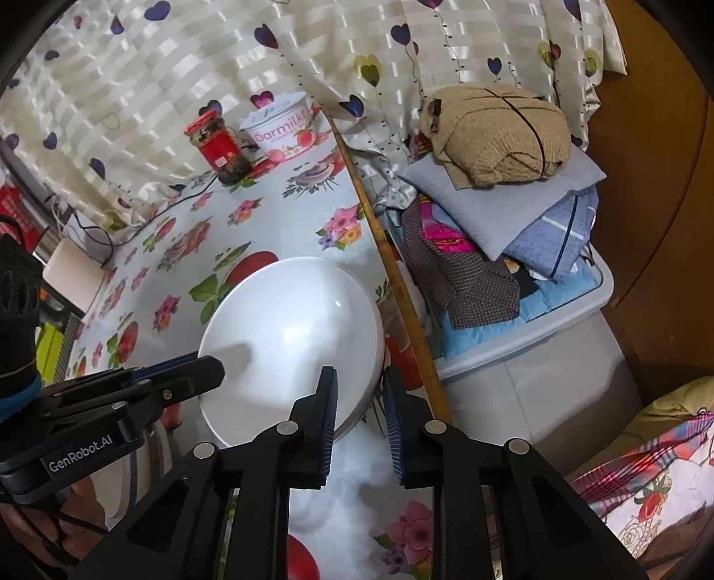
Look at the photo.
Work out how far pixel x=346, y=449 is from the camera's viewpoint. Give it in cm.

15.0 cm

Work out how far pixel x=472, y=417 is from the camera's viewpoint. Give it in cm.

71.6 cm

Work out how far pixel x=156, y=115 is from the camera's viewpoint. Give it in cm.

34.5 cm

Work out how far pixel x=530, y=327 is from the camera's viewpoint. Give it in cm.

44.6 cm

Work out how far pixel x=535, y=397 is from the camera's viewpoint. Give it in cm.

67.4 cm

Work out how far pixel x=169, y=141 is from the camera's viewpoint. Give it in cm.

40.4 cm

